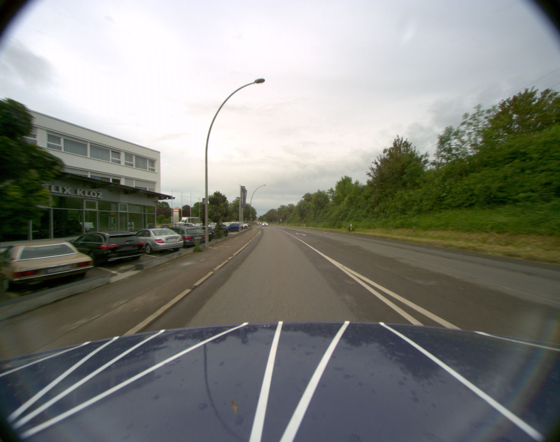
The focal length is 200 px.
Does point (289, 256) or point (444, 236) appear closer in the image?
point (289, 256)

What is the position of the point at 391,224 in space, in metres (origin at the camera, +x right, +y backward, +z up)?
(9.79, -17.48, -0.12)

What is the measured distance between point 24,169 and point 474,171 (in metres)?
22.1

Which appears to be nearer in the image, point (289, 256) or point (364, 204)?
point (289, 256)

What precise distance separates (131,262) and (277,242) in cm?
951

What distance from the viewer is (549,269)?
592 centimetres

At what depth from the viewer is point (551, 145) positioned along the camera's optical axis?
9.37 metres

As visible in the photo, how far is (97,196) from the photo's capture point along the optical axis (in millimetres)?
17624

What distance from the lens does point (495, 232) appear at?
31.3 ft

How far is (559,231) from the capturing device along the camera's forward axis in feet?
24.3

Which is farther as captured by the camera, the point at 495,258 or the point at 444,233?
the point at 444,233

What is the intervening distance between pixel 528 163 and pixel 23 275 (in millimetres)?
20795

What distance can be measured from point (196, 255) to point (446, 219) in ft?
49.2

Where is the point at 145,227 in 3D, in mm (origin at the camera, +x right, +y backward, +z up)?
(-16712, -24213, -538)

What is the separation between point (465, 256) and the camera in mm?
8258

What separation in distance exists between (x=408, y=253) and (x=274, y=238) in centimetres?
1279

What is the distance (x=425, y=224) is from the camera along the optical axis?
14.0m

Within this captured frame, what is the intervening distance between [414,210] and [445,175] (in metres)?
3.56

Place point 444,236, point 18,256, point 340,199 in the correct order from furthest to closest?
point 340,199 > point 444,236 > point 18,256

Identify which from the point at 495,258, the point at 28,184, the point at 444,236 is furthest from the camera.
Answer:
the point at 444,236

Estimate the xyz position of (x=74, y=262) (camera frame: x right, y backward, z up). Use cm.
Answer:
(-670, -637, -128)

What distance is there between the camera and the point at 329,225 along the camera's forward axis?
117 ft

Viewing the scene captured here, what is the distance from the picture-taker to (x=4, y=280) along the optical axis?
5364mm
